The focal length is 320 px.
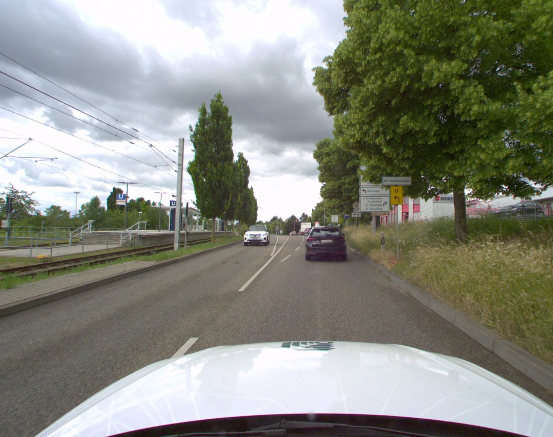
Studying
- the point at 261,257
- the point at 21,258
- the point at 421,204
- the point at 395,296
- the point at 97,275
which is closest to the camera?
the point at 395,296

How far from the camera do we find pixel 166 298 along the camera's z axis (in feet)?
22.6

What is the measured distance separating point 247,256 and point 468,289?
1133 cm

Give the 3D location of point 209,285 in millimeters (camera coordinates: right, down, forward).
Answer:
(-1656, 1673, 8146)

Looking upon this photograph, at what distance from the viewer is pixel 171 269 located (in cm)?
1142

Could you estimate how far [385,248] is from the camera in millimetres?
12247

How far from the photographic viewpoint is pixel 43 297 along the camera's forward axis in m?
6.65

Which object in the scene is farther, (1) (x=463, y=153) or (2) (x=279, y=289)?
(1) (x=463, y=153)

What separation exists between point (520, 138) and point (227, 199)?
21.7 metres

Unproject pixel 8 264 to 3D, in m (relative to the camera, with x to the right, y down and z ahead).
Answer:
(-11.97, 2.05, 15.37)

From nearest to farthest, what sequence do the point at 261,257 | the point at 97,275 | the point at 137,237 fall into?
the point at 97,275 < the point at 261,257 < the point at 137,237

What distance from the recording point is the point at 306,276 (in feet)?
30.2

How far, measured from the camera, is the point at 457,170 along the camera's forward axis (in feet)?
26.5

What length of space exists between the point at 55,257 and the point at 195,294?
13549 mm

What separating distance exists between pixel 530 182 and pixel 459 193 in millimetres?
3007

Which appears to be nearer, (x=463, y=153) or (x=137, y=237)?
(x=463, y=153)

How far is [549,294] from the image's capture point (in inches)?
153

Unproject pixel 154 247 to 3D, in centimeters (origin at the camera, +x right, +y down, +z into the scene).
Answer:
(-943, 223, 2583)

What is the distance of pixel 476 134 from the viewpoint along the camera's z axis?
8.31 m

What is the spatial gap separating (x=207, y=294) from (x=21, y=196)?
72851mm

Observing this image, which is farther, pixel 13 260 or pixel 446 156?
pixel 13 260

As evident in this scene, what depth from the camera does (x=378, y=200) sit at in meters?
20.9

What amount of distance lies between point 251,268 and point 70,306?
5.62 meters
